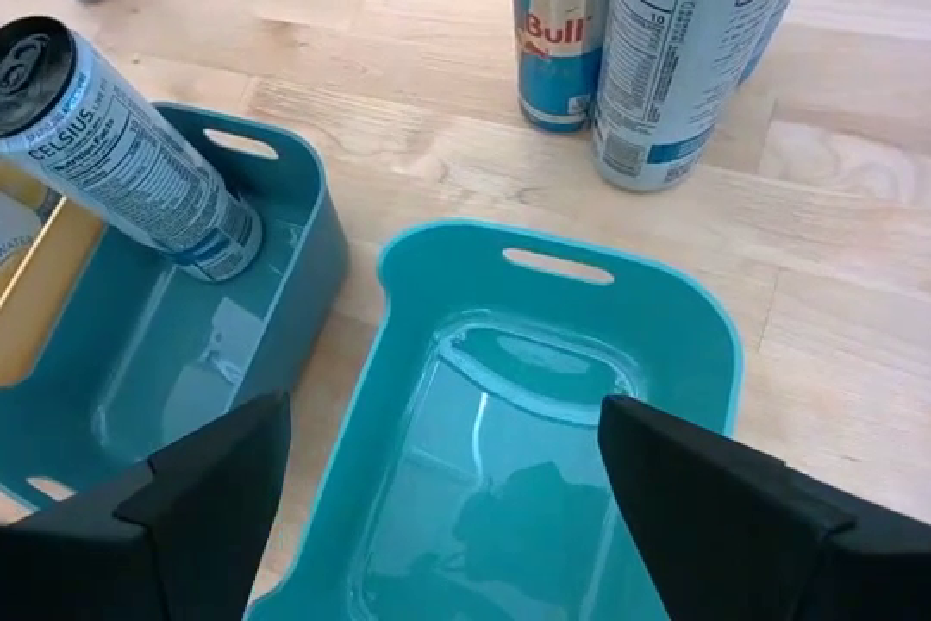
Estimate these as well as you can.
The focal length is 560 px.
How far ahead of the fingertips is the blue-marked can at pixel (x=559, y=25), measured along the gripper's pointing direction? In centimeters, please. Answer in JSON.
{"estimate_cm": 17.9}
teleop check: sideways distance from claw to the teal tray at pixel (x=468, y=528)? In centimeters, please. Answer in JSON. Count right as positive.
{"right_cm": 2.5}
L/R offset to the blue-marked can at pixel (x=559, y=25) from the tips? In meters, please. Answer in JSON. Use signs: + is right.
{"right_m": 0.062}
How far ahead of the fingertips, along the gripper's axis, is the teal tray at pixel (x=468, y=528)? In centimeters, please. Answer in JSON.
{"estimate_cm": 12.2}
